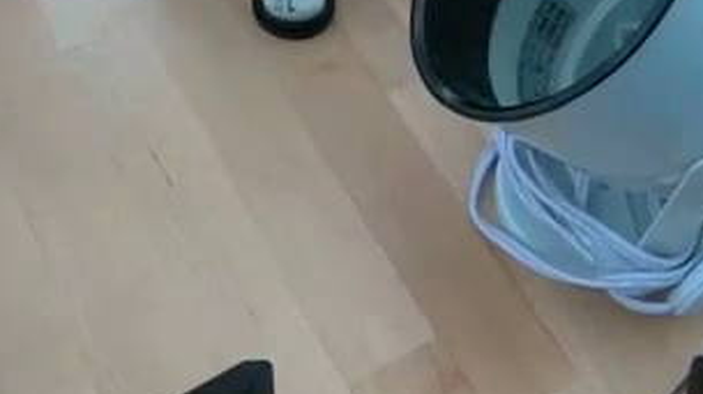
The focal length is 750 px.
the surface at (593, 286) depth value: 31.7 centimeters
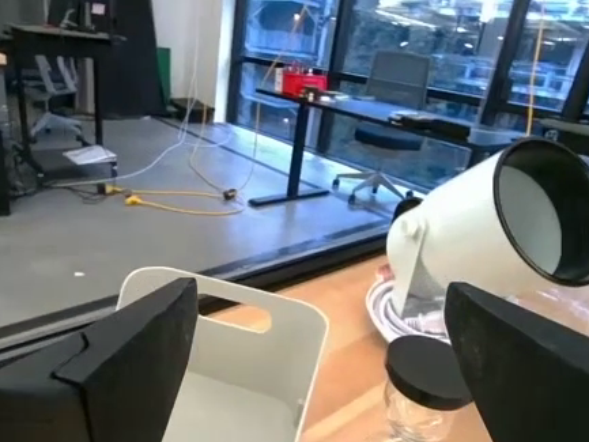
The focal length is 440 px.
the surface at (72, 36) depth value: 288.3 centimeters
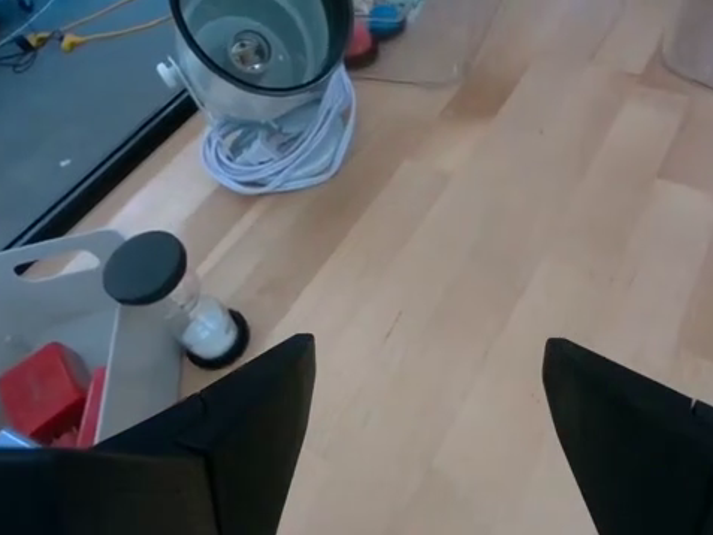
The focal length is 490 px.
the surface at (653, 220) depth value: 33.2 centimeters
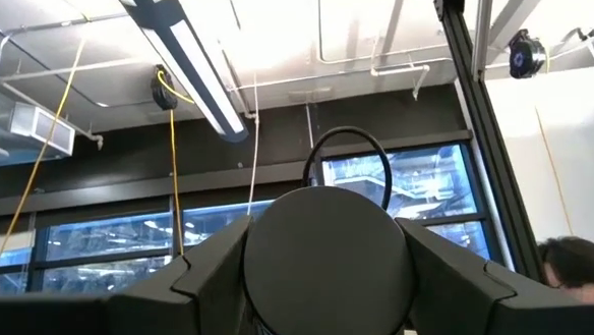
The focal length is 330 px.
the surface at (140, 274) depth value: 330.0 centimeters
